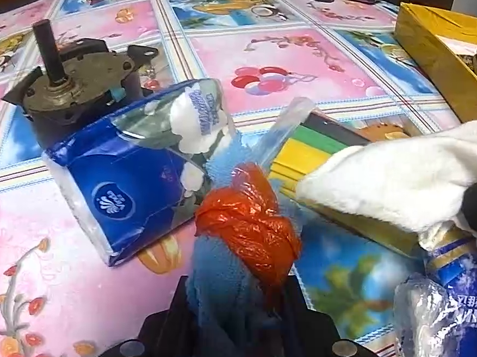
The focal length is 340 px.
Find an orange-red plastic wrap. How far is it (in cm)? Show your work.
Pixel: (240, 213)
Opposite edges: (214, 189), (293, 260)
Apparent size = √((293 - 214)² + (260 - 189)²) = 106 px
True size ≈ 3.8 cm
Distance = focal length · true size / apparent size = 340 · 3.8 / 106 = 12.2 cm
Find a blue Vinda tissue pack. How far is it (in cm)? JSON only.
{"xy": [131, 177], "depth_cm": 12.0}
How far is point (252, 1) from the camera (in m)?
0.357
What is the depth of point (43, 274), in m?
0.133
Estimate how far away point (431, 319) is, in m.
0.101
